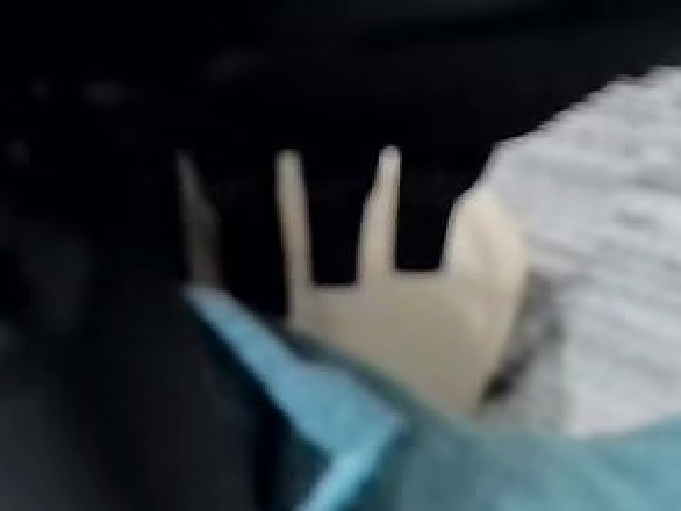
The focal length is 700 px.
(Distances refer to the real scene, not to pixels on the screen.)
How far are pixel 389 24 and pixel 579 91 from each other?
24 mm

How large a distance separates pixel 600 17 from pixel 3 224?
4.8 centimetres

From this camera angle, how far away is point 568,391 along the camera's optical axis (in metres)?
0.432

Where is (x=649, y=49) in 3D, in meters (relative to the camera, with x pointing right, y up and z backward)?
(0.026, 0.017, -0.061)

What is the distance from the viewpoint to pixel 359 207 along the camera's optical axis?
0.129 meters

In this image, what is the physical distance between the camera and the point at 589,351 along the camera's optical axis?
0.430 meters

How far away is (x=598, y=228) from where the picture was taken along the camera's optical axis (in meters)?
0.443

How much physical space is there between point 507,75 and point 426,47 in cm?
1.0

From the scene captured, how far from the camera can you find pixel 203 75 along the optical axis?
57 millimetres

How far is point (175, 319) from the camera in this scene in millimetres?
68

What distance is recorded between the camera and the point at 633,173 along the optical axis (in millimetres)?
437

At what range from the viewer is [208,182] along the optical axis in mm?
103

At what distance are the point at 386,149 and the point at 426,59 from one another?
1.44 inches

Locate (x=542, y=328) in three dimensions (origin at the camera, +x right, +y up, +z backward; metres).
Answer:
(0.130, -0.047, -0.452)

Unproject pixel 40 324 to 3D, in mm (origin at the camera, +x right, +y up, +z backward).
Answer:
(-23, -5, -54)

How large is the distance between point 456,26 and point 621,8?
0.013m

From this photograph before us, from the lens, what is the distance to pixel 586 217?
449 mm
